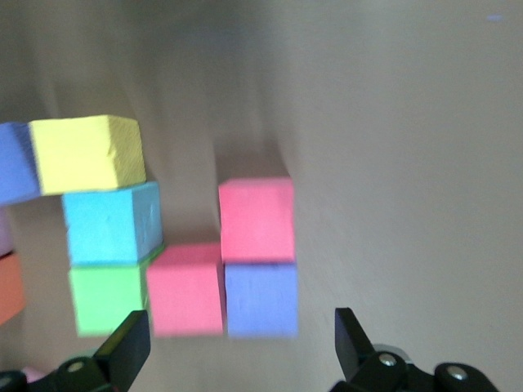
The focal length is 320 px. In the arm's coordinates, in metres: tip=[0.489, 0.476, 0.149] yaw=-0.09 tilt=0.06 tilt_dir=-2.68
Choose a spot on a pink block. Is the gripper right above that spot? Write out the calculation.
Pink block: at (257, 208)
Where the gripper would land: (254, 254)
Error right in the image ≈ 0.002 m
Error up in the image ≈ 0.036 m
Image right, in the arm's axes = (cos(yaw), sin(yaw)) = (cos(-0.09), sin(-0.09)) = (0.996, -0.090)
Image up, in the arm's axes = (-sin(yaw), cos(yaw)) = (0.090, 0.996)
Move = error right * image right + error up * image up = 0.002 * (0.996, -0.090) + 0.036 * (0.090, 0.996) = (0.005, 0.036) m
Target = tip + move = (0.489, 0.476) + (0.005, 0.036) = (0.494, 0.512) m
Length of the move = sqrt(0.005^2 + 0.036^2) = 0.036 m
Lined up (within 0.02 m)? 0.036 >= 0.02, so no
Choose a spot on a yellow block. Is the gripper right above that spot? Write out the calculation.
Yellow block: at (86, 153)
Where the gripper would land: (254, 254)
Error right in the image ≈ -0.132 m
Error up in the image ≈ 0.082 m
Image right, in the arm's axes = (cos(yaw), sin(yaw)) = (cos(-0.09), sin(-0.09)) = (0.996, -0.090)
Image up, in the arm's axes = (-sin(yaw), cos(yaw)) = (0.090, 0.996)
Move = error right * image right + error up * image up = -0.132 * (0.996, -0.090) + 0.082 * (0.090, 0.996) = (-0.124, 0.094) m
Target = tip + move = (0.489, 0.476) + (-0.124, 0.094) = (0.365, 0.570) m
Length of the move = sqrt((-0.124)^2 + 0.094^2) = 0.156 m
Lined up (within 0.02 m)? 0.156 >= 0.02, so no
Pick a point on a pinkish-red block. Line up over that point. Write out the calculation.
Pinkish-red block: at (185, 286)
Where the gripper would land: (254, 254)
Error right in the image ≈ -0.058 m
Error up in the image ≈ -0.027 m
Image right, in the arm's axes = (cos(yaw), sin(yaw)) = (cos(-0.09), sin(-0.09)) = (0.996, -0.090)
Image up, in the arm's axes = (-sin(yaw), cos(yaw)) = (0.090, 0.996)
Move = error right * image right + error up * image up = -0.058 * (0.996, -0.090) + (-0.027) * (0.090, 0.996) = (-0.060, -0.022) m
Target = tip + move = (0.489, 0.476) + (-0.060, -0.022) = (0.429, 0.454) m
Length of the move = sqrt((-0.060)^2 + (-0.022)^2) = 0.064 m
Lined up to begin with (within 0.02 m)? 0.064 >= 0.02, so no
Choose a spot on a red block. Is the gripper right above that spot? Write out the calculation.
Red block: at (10, 271)
Where the gripper would land: (254, 254)
Error right in the image ≈ -0.254 m
Error up in the image ≈ -0.036 m
Image right, in the arm's axes = (cos(yaw), sin(yaw)) = (cos(-0.09), sin(-0.09)) = (0.996, -0.090)
Image up, in the arm's axes = (-sin(yaw), cos(yaw)) = (0.090, 0.996)
Move = error right * image right + error up * image up = -0.254 * (0.996, -0.090) + (-0.036) * (0.090, 0.996) = (-0.256, -0.013) m
Target = tip + move = (0.489, 0.476) + (-0.256, -0.013) = (0.233, 0.463) m
Length of the move = sqrt((-0.256)^2 + (-0.013)^2) = 0.256 m
Lined up (within 0.02 m)? 0.256 >= 0.02, so no
